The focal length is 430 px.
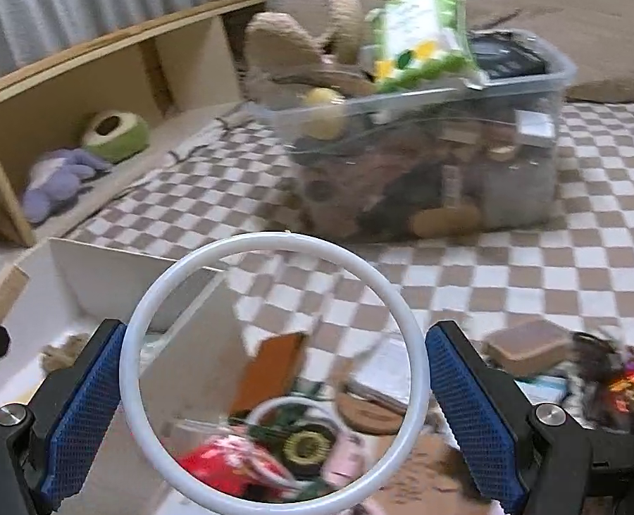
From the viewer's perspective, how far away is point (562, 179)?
1.834 ft

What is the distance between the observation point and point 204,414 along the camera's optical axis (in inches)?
13.29

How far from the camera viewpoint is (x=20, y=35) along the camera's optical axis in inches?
30.50

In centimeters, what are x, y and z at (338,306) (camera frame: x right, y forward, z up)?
(2.4, 47.5, -5.3)

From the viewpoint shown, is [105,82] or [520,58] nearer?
[520,58]

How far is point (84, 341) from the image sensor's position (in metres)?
0.40

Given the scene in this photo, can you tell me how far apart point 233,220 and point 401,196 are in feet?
0.89

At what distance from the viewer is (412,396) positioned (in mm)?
112

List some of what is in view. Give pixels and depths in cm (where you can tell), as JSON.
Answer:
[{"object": "white box", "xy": [108, 268], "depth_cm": 42.0}, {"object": "white ring", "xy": [277, 241]}]

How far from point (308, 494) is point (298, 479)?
19 millimetres

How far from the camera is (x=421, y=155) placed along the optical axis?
477 mm

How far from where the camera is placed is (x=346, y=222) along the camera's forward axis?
0.56m

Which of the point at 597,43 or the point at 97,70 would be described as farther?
the point at 97,70

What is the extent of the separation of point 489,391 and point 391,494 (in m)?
0.23

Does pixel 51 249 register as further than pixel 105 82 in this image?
No

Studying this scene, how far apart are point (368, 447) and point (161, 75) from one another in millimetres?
1183

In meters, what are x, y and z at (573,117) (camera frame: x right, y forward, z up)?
(0.510, 0.716, 0.257)

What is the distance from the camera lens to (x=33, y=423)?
0.07 metres
